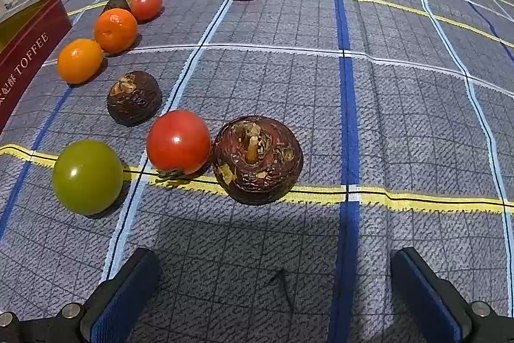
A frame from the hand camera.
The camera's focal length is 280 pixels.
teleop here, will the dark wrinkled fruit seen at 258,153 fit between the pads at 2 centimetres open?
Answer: no
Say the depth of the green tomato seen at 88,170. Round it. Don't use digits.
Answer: ten centimetres
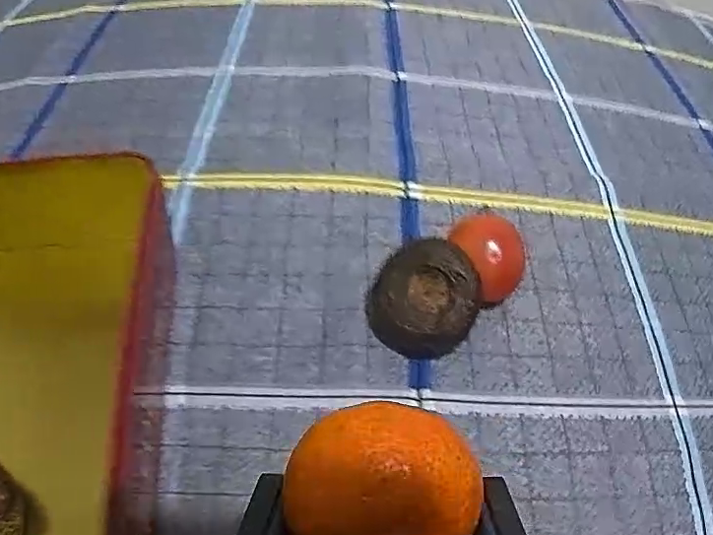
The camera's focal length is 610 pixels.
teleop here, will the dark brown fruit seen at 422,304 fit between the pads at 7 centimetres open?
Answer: yes
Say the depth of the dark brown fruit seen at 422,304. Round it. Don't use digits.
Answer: twenty-one centimetres
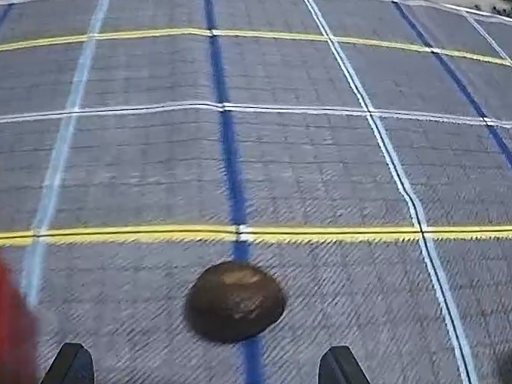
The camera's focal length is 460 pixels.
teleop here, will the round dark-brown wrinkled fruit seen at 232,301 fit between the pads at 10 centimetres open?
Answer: yes
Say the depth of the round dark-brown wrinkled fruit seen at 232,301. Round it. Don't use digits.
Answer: nineteen centimetres
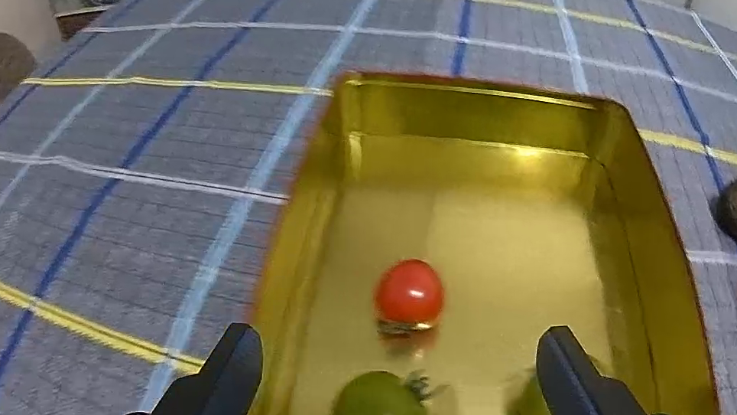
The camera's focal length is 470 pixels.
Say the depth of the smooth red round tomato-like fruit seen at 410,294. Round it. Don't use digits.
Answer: nineteen centimetres
